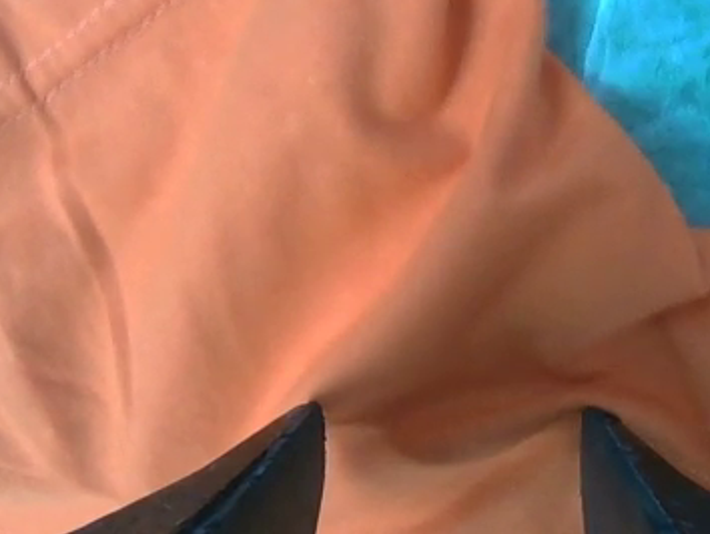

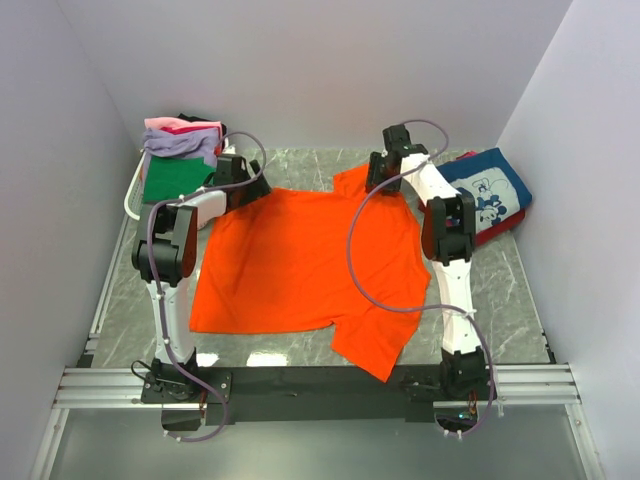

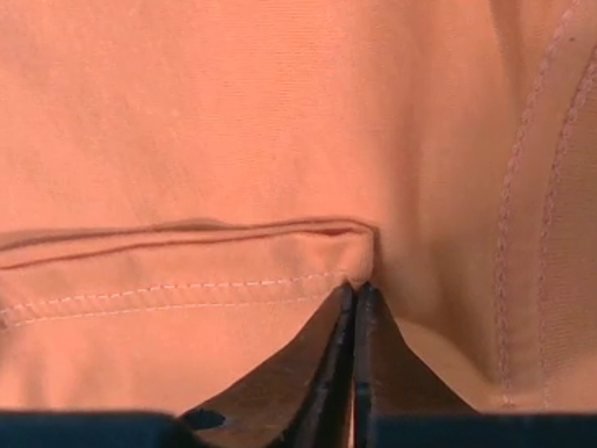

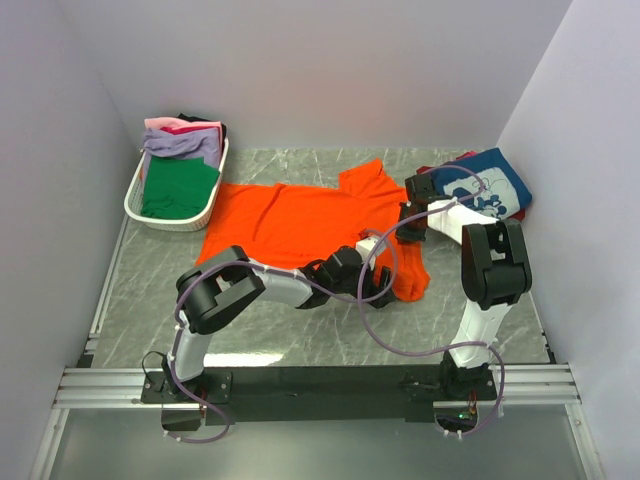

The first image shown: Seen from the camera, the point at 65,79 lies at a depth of 16 cm.
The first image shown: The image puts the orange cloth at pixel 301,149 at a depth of 14 cm.
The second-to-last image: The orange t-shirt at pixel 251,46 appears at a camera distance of 13 cm.
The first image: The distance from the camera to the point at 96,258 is 17 cm.
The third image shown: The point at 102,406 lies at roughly 19 cm from the camera.
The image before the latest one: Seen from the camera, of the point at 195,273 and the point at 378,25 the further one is the point at 195,273.
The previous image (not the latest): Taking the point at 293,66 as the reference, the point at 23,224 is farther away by 4 cm.
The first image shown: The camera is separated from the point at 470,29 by 12 cm.
